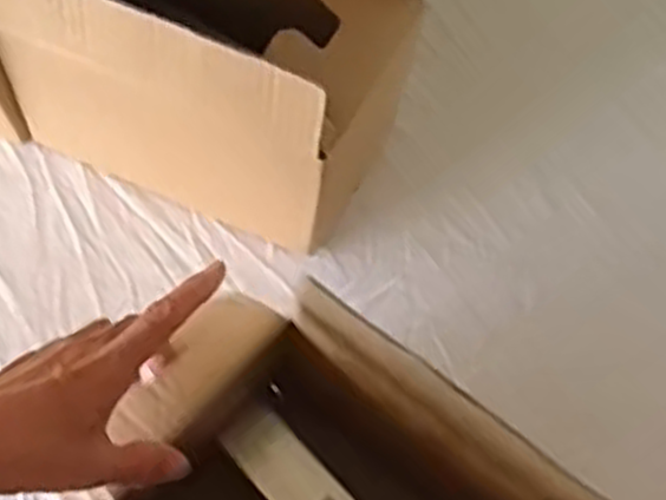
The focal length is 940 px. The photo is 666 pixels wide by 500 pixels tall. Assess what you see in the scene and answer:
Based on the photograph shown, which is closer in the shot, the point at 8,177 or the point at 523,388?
the point at 8,177

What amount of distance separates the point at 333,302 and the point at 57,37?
23.4 cm

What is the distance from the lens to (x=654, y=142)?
78.4cm

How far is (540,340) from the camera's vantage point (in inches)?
30.82

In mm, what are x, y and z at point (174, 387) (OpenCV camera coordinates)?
(-84, 72, 498)

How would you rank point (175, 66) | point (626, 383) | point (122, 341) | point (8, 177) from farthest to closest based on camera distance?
point (626, 383), point (8, 177), point (175, 66), point (122, 341)

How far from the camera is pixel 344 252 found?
691mm

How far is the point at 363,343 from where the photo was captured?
18.83 inches

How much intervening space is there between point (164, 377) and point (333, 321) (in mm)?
100

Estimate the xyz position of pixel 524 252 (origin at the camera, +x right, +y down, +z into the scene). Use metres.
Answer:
(0.153, 0.001, 0.784)

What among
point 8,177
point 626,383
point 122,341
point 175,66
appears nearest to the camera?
point 122,341

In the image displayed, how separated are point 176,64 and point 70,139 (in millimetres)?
214

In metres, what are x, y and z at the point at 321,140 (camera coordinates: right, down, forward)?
(-0.007, -0.063, 0.538)

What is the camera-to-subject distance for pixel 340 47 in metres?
0.551

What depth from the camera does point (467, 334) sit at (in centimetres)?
69.2

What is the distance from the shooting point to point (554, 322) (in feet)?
2.564

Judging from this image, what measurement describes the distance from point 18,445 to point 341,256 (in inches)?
13.02

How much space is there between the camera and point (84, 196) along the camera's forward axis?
0.689 meters

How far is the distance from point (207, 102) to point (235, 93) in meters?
0.035

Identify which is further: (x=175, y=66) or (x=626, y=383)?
(x=626, y=383)

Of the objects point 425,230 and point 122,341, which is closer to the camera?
point 122,341

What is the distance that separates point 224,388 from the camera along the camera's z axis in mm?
497

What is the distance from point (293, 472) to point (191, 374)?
9.9 centimetres
